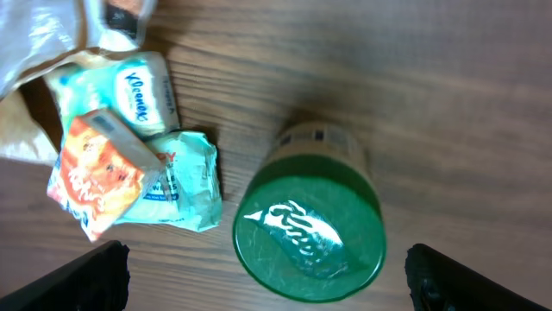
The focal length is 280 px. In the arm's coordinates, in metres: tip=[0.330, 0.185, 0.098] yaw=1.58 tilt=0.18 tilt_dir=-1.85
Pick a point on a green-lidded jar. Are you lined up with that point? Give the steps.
Green-lidded jar: pixel (309, 231)
Spot straight below the gripper: (280, 229)
Error right in the picture ≈ 0.011 m
Error up in the picture ≈ 0.000 m
Picture right, in the arm's axes = (cos(yaw), sin(yaw)) = (cos(1.58), sin(1.58)) = (-0.009, 1.000)
Picture up, in the arm's axes = (-sin(yaw), cos(yaw)) = (-1.000, -0.009)
Move = error right × picture right + error up × picture up = 0.011 × (-0.009, 1.000) + 0.000 × (-1.000, -0.009) = (0.000, 0.011) m
Target = tip + move = (0.330, 0.185) + (0.000, 0.011) = (0.330, 0.196) m
Length of the move = √(0.000² + 0.011²) = 0.011 m
Lined up (within 0.02 m)? 0.011 < 0.02, so yes
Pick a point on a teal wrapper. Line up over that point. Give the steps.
Teal wrapper: pixel (183, 148)
Spot straight below the gripper: (280, 229)
Error right in the picture ≈ -0.075 m
Error up in the picture ≈ 0.004 m
Picture right, in the arm's axes = (cos(yaw), sin(yaw)) = (cos(1.58), sin(1.58)) = (-0.009, 1.000)
Picture up, in the arm's axes = (-sin(yaw), cos(yaw)) = (-1.000, -0.009)
Move = error right × picture right + error up × picture up = -0.075 × (-0.009, 1.000) + 0.004 × (-1.000, -0.009) = (-0.003, -0.075) m
Target = tip + move = (0.330, 0.185) + (-0.003, -0.075) = (0.327, 0.110) m
Length of the move = √((-0.003)² + (-0.075)²) = 0.075 m
Lined up before the move (within 0.02 m)? 0.075 ≥ 0.02, so no
